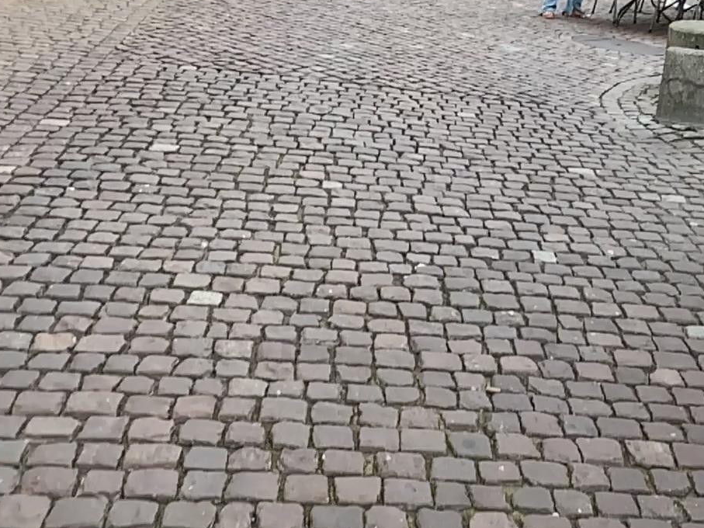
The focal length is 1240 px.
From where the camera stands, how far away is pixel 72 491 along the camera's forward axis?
8.33 feet

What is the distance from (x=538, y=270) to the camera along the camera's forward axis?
3.96 meters

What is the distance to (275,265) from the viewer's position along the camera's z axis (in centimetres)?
383

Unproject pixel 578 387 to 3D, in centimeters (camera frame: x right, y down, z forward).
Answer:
(57, 31, 313)

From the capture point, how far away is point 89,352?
3156mm

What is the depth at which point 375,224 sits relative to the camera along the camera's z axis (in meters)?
4.30

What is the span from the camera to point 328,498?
101 inches

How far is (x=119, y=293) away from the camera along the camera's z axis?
3528mm

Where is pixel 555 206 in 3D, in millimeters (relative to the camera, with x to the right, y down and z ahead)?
(776, -218, 4689)

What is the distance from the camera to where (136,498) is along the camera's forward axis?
2.53m

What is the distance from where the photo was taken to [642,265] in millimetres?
4087
